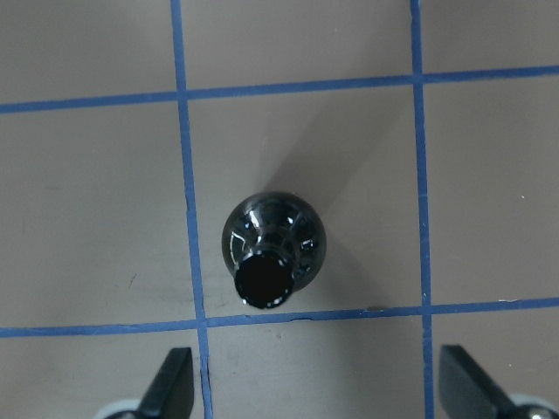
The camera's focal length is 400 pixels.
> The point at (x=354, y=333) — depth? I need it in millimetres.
It's roughly 431 millimetres from the lens.
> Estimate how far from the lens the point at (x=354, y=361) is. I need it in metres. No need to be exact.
Depth: 0.43 metres.
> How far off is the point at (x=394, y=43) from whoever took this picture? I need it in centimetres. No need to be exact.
It's roughly 41 centimetres from the lens.
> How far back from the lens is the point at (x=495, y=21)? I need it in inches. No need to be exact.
That's 16 inches.
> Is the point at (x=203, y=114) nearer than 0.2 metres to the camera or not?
No
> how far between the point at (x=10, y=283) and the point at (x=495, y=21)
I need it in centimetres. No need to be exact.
Estimated: 57 centimetres.
